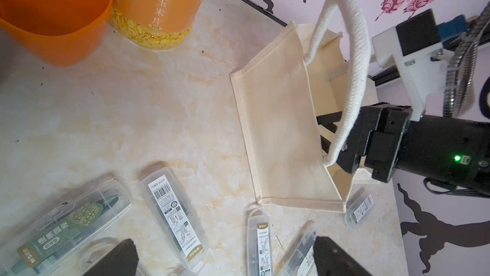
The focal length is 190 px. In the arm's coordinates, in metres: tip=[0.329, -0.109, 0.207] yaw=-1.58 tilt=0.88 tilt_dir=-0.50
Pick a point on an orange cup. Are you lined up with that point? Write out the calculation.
Orange cup: at (52, 12)
Where the gripper would land if it went straight down: (151, 221)
Offset right in the image ≈ -0.147 m
Offset up in the image ≈ 0.241 m
Image right, in the arm's axes = (cos(yaw), sin(yaw)) = (cos(-1.58), sin(-1.58)) = (-0.009, -1.000)
Image up, in the arm's axes = (-sin(yaw), cos(yaw)) = (1.000, -0.009)
Move = offset right × image right + offset up × image up = -0.147 × (-0.009, -1.000) + 0.241 × (1.000, -0.009) = (0.242, 0.145) m
Goal = tip + move = (0.329, -0.109) + (0.242, 0.145) = (0.571, 0.036) m
Distance to move = √(0.242² + 0.145²) = 0.282 m
Lined up (within 0.02 m)? 0.282 ≥ 0.02, so no
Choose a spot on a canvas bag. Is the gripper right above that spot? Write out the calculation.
Canvas bag: at (283, 89)
Where the gripper would land if it went straight down: (151, 221)
Offset right in the image ≈ 0.145 m
Offset up in the image ≈ 0.168 m
Image right, in the arm's axes = (cos(yaw), sin(yaw)) = (cos(-1.58), sin(-1.58)) = (-0.009, -1.000)
Image up, in the arm's axes = (-sin(yaw), cos(yaw)) = (1.000, -0.009)
Move = offset right × image right + offset up × image up = 0.145 × (-0.009, -1.000) + 0.168 × (1.000, -0.009) = (0.167, -0.147) m
Goal = tip + move = (0.329, -0.109) + (0.167, -0.147) = (0.496, -0.256) m
Distance to move = √(0.167² + (-0.147)²) = 0.222 m
Lined up (within 0.02 m)? 0.222 ≥ 0.02, so no
